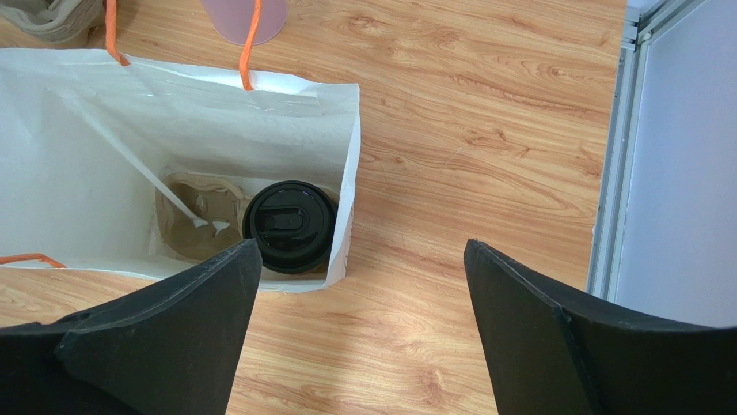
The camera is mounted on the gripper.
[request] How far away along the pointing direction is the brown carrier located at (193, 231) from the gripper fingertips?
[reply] 173 mm
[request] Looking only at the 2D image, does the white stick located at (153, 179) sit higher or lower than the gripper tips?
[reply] higher
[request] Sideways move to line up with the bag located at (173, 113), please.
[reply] 145 mm to the left
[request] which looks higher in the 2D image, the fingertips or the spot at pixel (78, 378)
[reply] the fingertips
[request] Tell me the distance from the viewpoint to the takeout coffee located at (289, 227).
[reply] 333 mm
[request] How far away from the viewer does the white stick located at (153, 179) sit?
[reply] 376 mm
